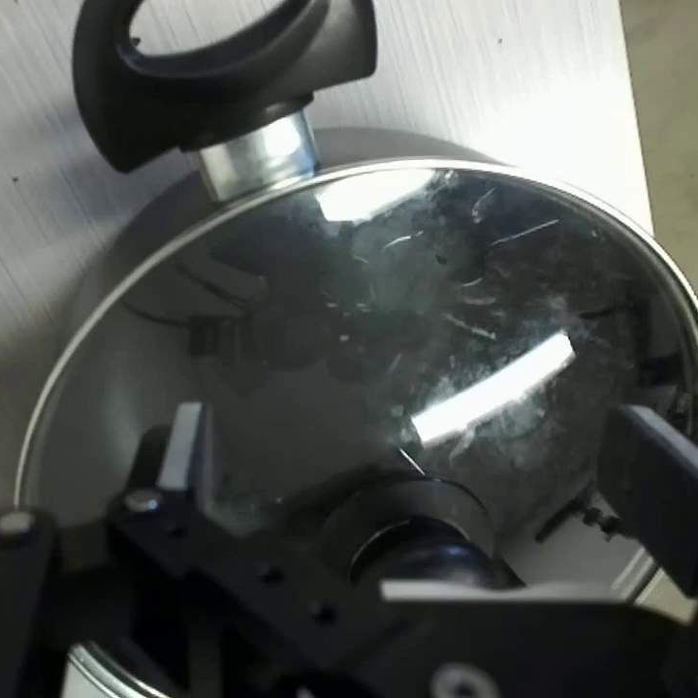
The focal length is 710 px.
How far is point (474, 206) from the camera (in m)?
0.21
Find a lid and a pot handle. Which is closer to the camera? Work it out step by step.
Lid: at (412, 321), depth ≈ 22.1 cm
Pot handle: at (184, 100), depth ≈ 18.5 cm
Depths: 18.5 < 22.1
Closer to the camera: pot handle
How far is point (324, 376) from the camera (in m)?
0.23
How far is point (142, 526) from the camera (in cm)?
10.9
